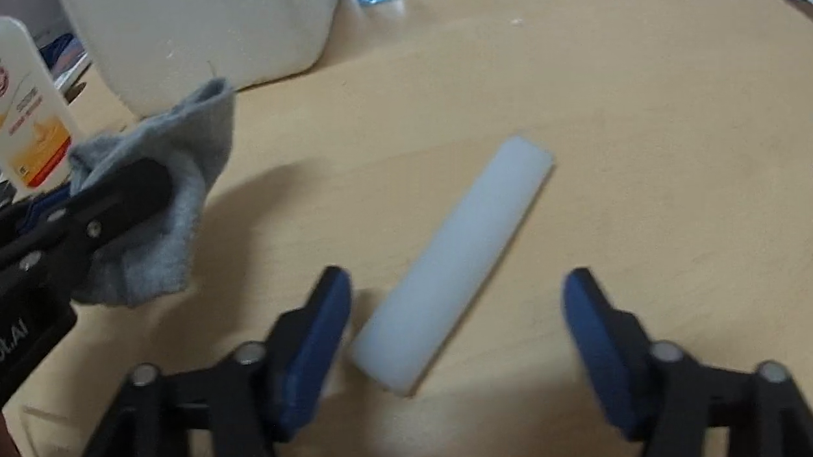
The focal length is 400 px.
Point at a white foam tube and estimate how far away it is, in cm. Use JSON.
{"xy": [414, 321], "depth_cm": 11.3}
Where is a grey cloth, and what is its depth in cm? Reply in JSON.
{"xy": [147, 262], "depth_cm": 9.7}
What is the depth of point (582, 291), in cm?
9.7
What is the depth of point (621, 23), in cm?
25.0
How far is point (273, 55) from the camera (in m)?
0.22
